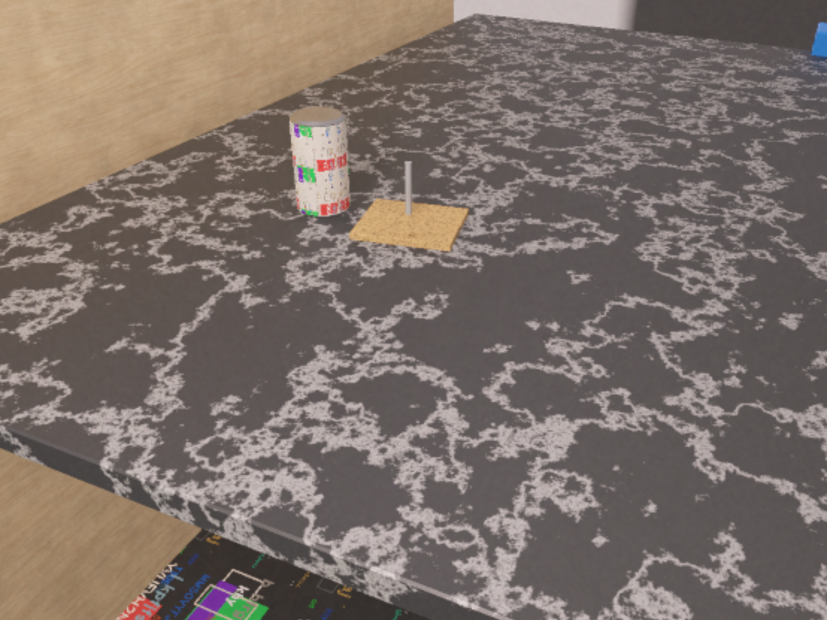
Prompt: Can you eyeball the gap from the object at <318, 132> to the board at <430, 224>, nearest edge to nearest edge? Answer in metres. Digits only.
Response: 0.027

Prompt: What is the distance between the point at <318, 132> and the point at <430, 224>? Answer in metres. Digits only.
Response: 0.169

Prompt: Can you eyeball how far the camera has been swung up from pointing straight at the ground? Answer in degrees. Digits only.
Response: 58

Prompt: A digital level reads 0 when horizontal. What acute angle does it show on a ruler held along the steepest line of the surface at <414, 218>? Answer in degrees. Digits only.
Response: 3

